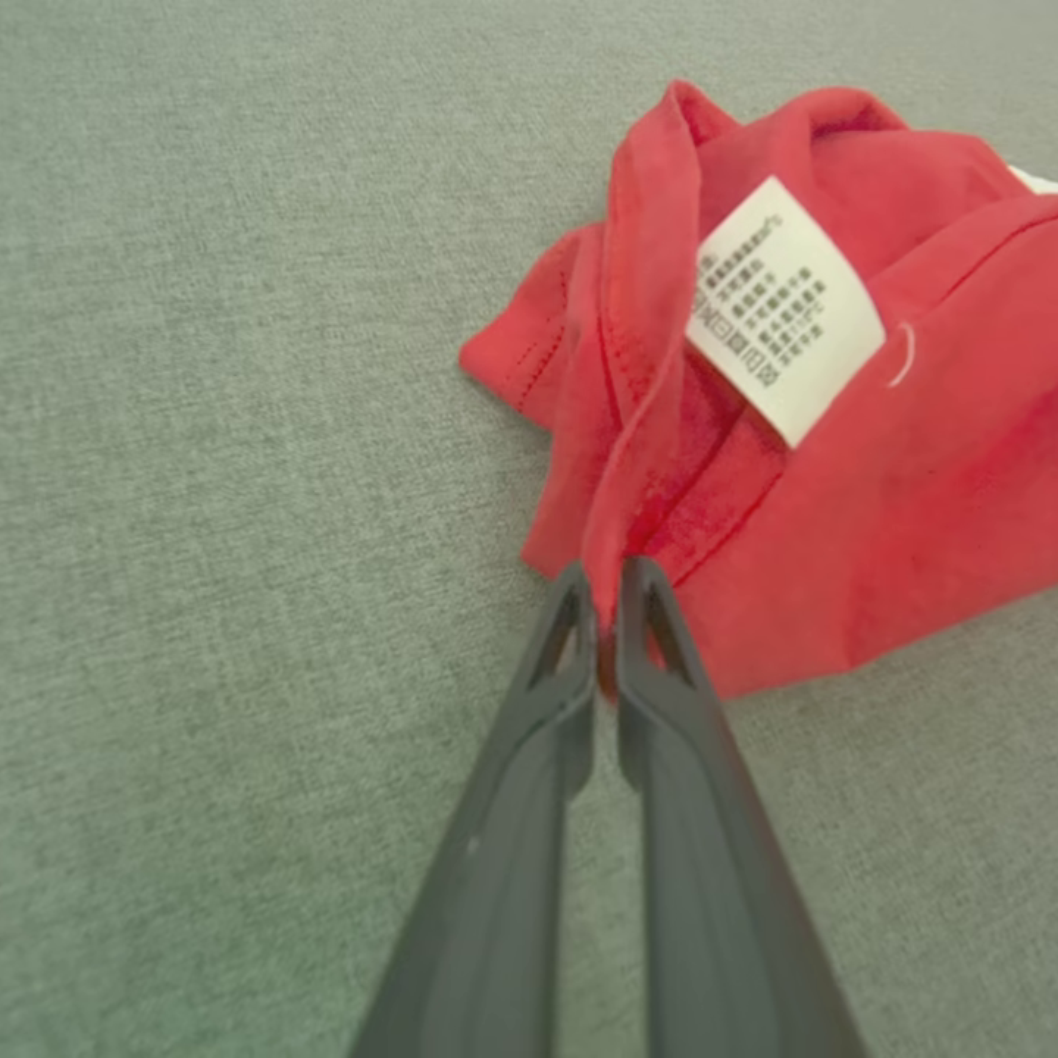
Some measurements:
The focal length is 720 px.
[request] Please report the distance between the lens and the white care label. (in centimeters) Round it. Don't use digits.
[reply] twelve centimetres
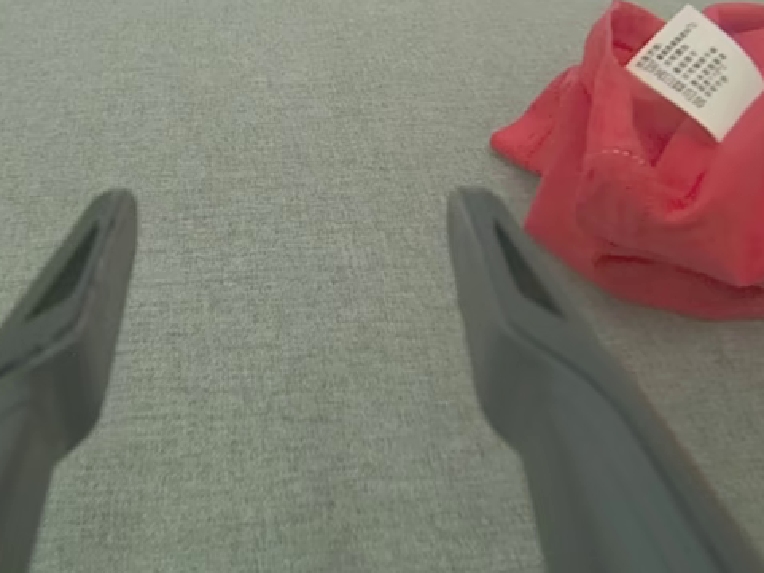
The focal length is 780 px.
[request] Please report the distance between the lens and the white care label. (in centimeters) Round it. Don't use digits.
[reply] twenty-two centimetres
